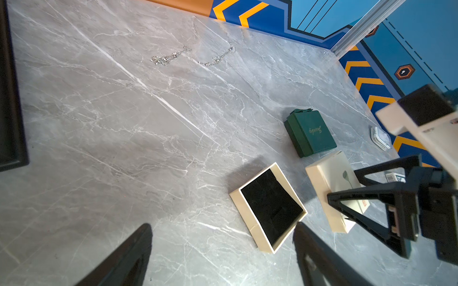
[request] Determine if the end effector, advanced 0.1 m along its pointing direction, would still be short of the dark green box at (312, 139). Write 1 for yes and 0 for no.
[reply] 1
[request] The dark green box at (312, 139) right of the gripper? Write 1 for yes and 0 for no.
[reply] 1
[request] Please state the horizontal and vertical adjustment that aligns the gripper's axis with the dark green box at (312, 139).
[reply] 0.174 m to the right; 0.053 m down
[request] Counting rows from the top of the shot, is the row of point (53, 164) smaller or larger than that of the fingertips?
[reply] smaller
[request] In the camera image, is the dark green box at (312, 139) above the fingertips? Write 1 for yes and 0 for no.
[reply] 1
